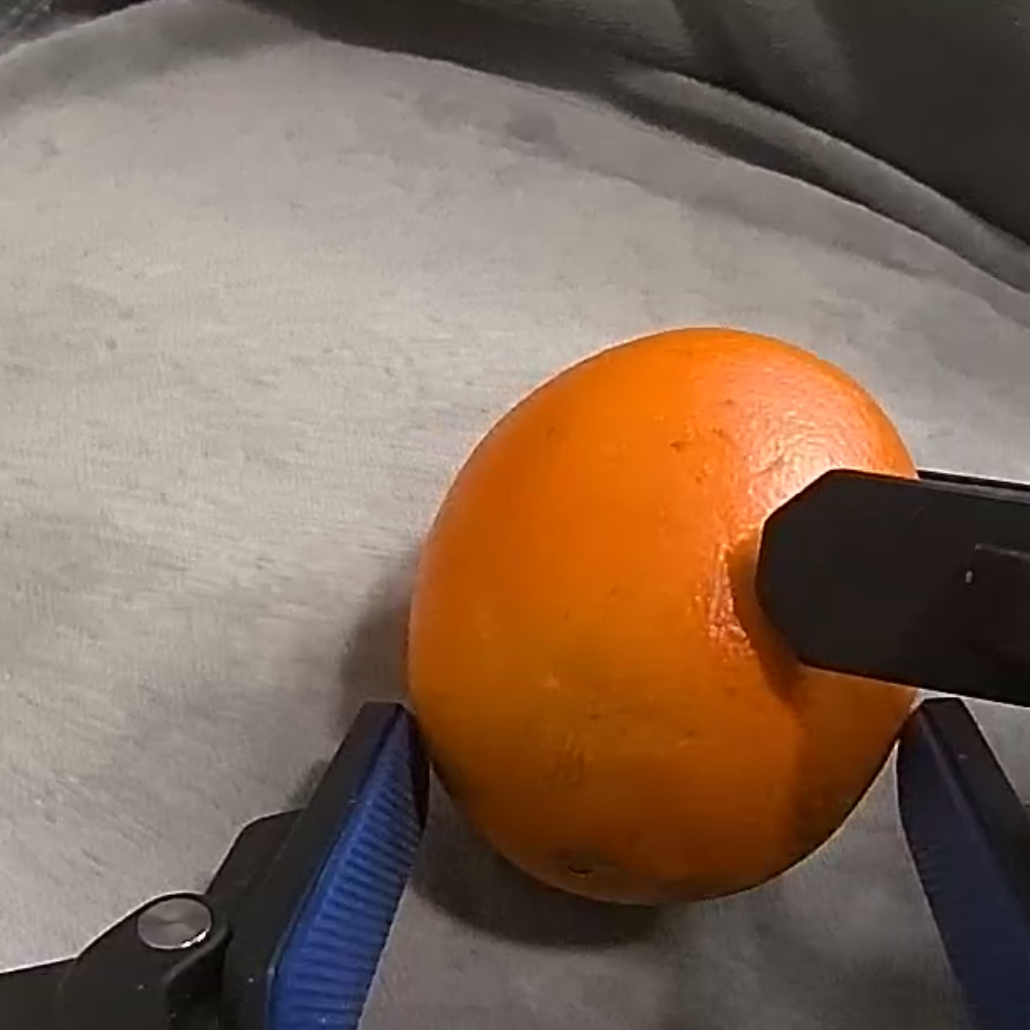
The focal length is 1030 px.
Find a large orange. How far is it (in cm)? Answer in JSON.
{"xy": [614, 713], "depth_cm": 10.0}
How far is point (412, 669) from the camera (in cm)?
11.5
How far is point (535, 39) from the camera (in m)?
0.25
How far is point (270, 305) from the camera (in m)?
0.17
